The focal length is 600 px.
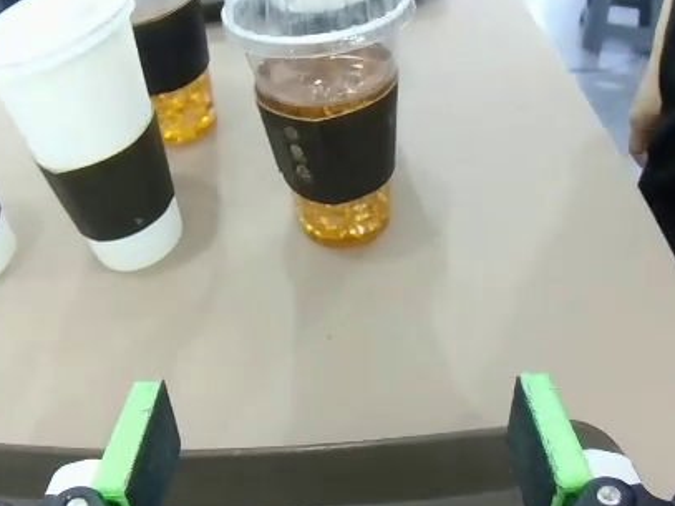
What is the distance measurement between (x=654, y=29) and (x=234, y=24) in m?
2.330

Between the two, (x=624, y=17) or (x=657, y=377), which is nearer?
(x=657, y=377)

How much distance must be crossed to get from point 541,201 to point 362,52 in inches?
6.74

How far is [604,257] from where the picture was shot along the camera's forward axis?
1.082 ft

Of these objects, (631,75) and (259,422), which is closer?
(259,422)

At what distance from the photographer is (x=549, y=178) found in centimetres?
38.0

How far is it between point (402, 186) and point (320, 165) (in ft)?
0.338

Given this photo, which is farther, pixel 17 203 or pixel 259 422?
pixel 17 203

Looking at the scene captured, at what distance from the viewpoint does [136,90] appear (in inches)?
11.72

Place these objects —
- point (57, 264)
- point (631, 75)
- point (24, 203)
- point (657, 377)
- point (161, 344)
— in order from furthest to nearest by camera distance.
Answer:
point (631, 75) → point (24, 203) → point (57, 264) → point (161, 344) → point (657, 377)

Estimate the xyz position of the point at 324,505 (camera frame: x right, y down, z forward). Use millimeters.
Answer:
(-6, 111, 248)

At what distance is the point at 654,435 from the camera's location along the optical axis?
0.251m

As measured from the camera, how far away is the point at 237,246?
1.211 feet

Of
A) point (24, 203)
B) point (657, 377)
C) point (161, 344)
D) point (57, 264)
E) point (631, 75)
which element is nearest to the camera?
point (657, 377)

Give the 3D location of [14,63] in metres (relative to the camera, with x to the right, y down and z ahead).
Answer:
(-0.149, -0.085, 0.239)

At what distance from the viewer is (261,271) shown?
352mm

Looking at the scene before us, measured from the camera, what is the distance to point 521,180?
383 millimetres

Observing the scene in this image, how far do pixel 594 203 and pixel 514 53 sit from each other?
0.647 ft

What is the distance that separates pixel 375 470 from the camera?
24.6cm

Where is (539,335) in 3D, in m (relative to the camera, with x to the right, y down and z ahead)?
(0.105, 0.044, 0.300)

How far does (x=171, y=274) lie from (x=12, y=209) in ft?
0.567

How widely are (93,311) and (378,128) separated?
0.660 ft

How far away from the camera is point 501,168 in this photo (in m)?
0.392
